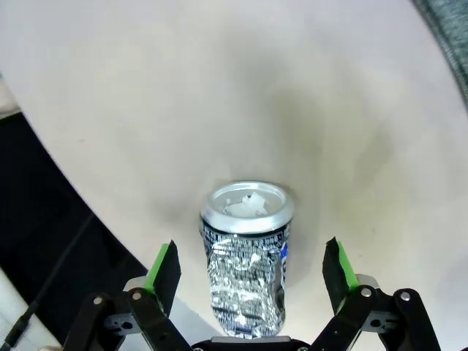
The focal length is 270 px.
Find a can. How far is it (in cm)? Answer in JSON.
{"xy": [246, 216], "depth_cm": 13.2}
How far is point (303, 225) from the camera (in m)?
0.172
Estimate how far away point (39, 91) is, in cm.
17.2
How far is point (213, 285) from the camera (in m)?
0.150
